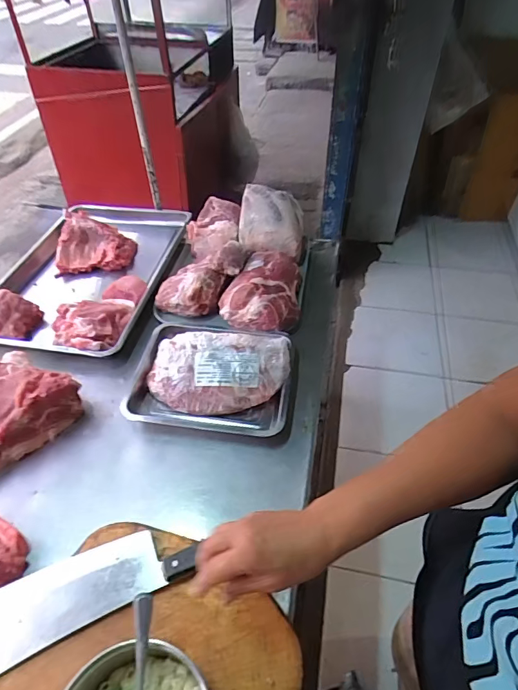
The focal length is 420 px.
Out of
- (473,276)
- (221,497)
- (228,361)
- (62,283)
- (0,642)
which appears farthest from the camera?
(473,276)

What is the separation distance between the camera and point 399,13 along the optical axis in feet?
4.60

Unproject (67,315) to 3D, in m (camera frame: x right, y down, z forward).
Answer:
(-0.424, -0.065, 0.938)

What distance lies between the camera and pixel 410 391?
5.674ft

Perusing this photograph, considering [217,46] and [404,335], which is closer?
[404,335]

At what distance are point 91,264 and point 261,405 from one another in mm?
633

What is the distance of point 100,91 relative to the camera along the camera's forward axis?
4.923 feet

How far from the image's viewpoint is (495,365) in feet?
6.00

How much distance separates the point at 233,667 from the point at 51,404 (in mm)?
524

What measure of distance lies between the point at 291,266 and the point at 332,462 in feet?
2.73

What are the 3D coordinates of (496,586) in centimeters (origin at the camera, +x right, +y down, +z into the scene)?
(16.9, 17.2, 30.1)

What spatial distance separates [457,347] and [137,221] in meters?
1.43

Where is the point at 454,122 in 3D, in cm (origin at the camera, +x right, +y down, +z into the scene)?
(100.8, -114.7, 217.8)

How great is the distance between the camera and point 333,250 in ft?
3.94

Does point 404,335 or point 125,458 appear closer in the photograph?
point 125,458

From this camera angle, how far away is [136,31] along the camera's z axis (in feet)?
6.78

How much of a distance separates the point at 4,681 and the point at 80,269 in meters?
0.89

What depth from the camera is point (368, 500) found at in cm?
40.9

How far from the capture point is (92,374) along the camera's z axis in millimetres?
874

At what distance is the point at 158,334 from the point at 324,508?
586 mm

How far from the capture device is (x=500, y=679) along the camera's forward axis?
0.898ft

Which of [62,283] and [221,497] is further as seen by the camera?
[62,283]

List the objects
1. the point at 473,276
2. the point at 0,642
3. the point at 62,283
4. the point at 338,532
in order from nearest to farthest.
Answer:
1. the point at 338,532
2. the point at 0,642
3. the point at 62,283
4. the point at 473,276
